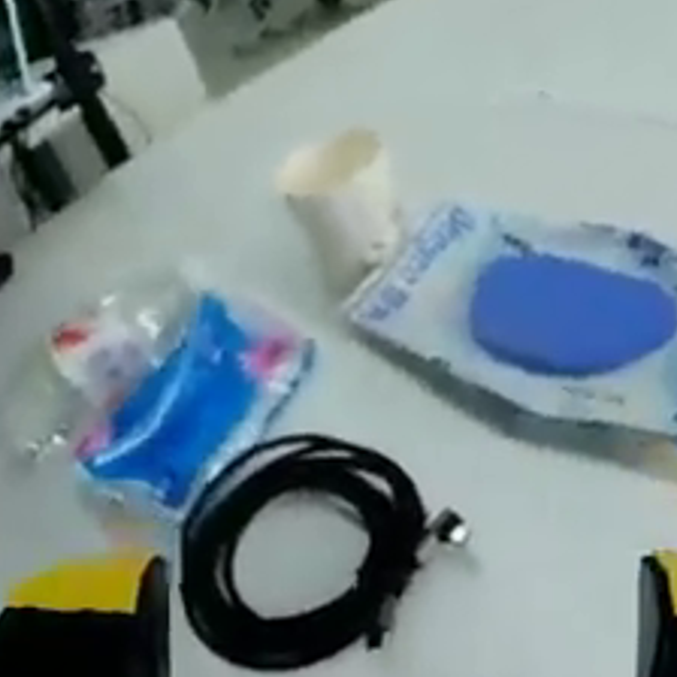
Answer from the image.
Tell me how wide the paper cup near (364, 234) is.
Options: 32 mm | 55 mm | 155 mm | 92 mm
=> 55 mm
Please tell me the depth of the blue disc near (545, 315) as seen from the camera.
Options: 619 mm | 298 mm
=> 298 mm
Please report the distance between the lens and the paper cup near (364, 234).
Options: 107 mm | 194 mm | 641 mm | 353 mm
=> 353 mm
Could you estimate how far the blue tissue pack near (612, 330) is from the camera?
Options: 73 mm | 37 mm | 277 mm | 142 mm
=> 277 mm
